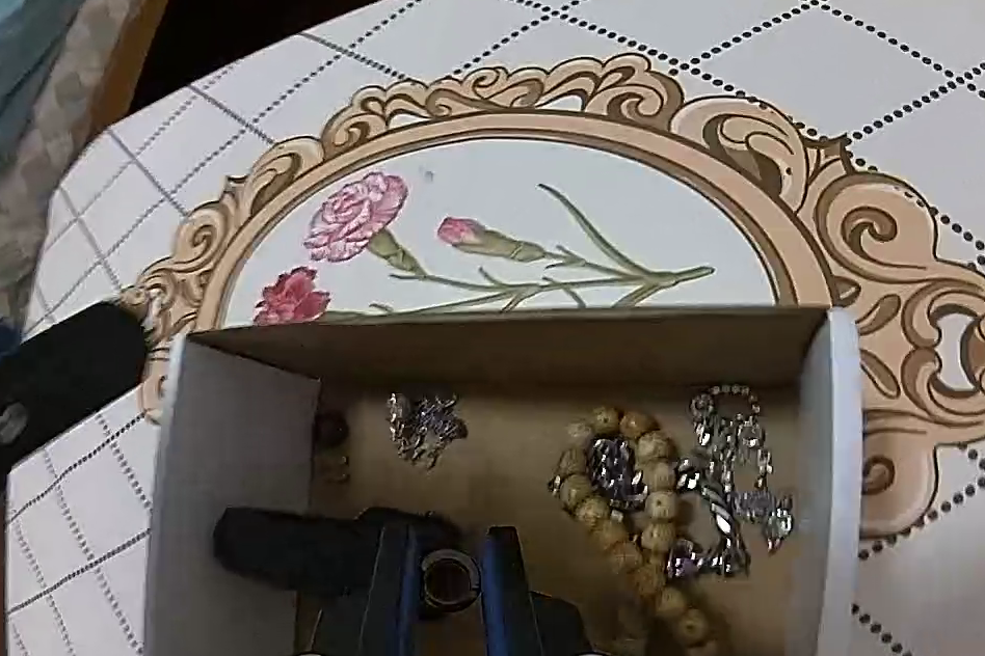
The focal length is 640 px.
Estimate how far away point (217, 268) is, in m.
0.288
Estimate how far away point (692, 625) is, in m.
0.149
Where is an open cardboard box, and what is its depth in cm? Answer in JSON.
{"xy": [505, 343], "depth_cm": 15.8}
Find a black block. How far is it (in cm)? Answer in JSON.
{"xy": [297, 547], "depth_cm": 17.2}
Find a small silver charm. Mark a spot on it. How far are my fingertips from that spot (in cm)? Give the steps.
Where the fingertips would meet: pixel (452, 559), depth ~ 12.9 cm
Small silver charm: pixel (424, 428), depth ~ 21.8 cm
Forward = object depth - fingertip depth = 21.8 - 12.9 = 8.9 cm
Right of the fingertips ~ -0.9 cm
Down from the fingertips ~ -2.1 cm
Distance = sqrt(forward**2 + right**2 + down**2) = sqrt(8.9**2 + (-0.9)**2 + (-2.1)**2) = 9.2 cm
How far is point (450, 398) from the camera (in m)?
0.214
